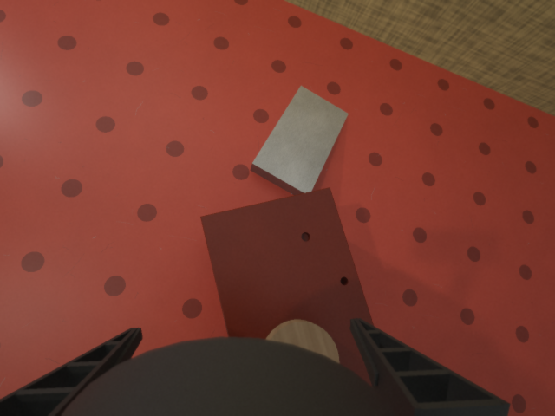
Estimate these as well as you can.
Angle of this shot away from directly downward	17°
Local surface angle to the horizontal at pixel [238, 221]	0°
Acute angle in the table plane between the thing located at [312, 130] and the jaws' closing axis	60°
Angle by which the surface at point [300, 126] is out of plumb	81°
